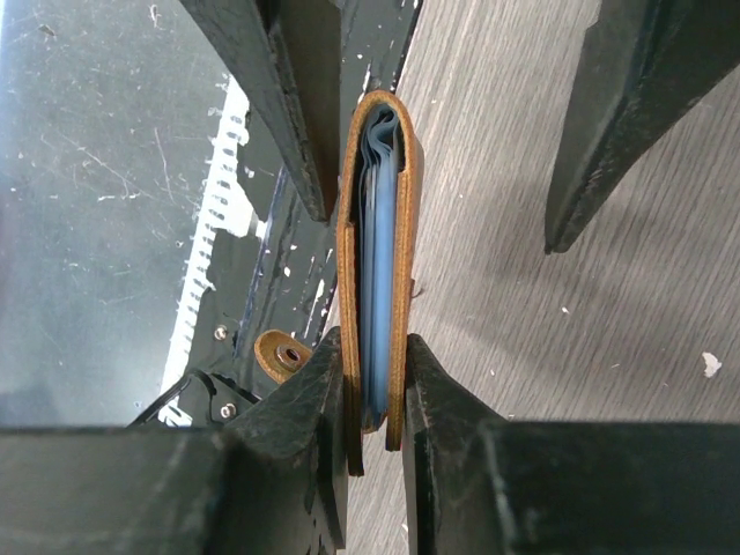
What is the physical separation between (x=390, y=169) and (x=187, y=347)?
326 mm

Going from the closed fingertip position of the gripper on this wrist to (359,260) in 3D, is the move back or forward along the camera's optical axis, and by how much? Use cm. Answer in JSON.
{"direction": "back", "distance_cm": 4.9}

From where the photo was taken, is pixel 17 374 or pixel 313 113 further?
pixel 17 374

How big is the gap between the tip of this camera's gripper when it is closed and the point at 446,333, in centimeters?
12.6

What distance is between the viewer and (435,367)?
0.113 m

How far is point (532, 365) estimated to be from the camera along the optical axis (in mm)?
244

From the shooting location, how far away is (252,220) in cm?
33.7

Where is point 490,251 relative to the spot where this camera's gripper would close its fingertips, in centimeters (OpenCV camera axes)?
(5.9, -3.3, 10.4)

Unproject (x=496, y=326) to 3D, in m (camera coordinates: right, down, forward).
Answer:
(0.065, 0.025, 0.253)

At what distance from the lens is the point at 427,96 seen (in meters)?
0.267

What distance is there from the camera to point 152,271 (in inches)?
15.66

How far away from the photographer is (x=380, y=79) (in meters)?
0.282

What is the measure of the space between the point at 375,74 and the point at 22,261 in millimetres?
430

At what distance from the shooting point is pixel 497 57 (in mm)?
245

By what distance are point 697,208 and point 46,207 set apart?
521 mm

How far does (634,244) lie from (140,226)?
0.352 m

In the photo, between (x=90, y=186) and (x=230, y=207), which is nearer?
(x=230, y=207)

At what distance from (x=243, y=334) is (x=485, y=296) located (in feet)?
0.576

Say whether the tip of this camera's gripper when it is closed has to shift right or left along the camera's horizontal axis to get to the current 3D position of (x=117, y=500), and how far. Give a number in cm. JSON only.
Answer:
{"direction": "left", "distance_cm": 1.8}

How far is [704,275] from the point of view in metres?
0.203

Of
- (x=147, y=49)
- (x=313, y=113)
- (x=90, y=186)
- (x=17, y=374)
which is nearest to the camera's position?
(x=313, y=113)

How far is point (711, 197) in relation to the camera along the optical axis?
20.0 centimetres

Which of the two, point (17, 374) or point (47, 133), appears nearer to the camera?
point (47, 133)

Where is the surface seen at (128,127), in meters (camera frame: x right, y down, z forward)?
(-0.191, -0.119, 0.403)

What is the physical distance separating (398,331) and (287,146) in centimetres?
5.3

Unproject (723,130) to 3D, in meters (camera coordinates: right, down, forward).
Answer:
(0.144, -0.060, 0.197)

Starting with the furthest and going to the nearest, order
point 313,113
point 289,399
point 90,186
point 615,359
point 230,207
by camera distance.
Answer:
point 90,186 → point 230,207 → point 615,359 → point 313,113 → point 289,399
